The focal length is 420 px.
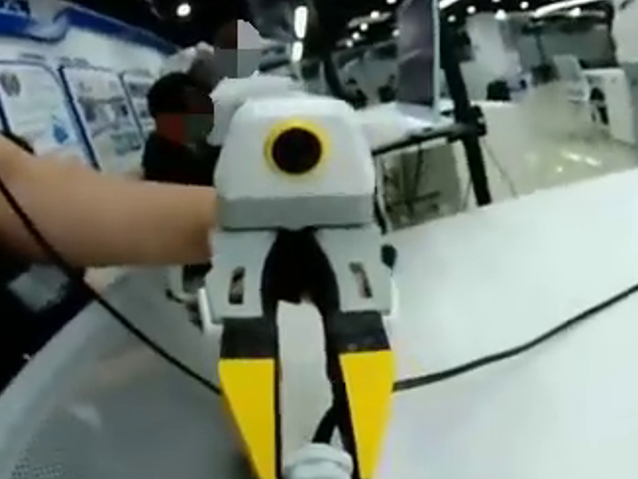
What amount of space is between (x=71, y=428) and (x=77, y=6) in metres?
3.676

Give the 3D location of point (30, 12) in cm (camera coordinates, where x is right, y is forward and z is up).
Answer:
(-193.4, 206.5, 169.4)

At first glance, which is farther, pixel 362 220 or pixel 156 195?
pixel 156 195

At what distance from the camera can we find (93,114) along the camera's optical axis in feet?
8.934

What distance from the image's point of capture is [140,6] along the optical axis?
3.495 meters

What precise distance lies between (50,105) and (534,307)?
288.2 cm

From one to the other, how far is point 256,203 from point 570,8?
640.5cm

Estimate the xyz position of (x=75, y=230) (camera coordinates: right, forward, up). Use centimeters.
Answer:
(-19.0, 28.7, 1.3)

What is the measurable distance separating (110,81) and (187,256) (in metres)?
3.471

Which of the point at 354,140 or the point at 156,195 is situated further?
the point at 156,195

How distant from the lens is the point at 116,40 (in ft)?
10.495

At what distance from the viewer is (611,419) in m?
0.216

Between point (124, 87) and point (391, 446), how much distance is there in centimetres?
375.5

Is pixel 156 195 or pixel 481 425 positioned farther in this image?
pixel 156 195

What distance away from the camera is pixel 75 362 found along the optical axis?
26.0 cm

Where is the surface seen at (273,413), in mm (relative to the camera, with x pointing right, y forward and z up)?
(-15, 128, -57)

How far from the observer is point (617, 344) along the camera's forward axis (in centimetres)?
27.8

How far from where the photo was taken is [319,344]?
427 mm

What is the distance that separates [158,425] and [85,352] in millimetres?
80

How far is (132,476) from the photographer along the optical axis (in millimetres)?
222

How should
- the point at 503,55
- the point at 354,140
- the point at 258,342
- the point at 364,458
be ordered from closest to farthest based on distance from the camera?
the point at 364,458
the point at 258,342
the point at 354,140
the point at 503,55

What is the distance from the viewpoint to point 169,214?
300 mm

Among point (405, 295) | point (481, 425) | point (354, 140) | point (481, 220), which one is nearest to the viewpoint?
point (354, 140)
